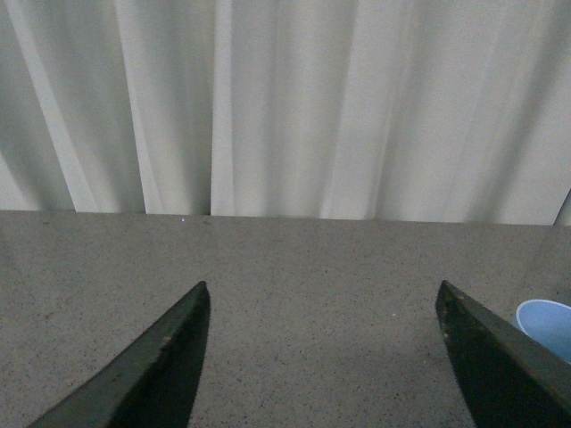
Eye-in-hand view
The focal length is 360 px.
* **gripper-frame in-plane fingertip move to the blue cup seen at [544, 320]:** right by 0.249 meters, down by 0.193 meters
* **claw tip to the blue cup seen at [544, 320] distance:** 0.361 meters
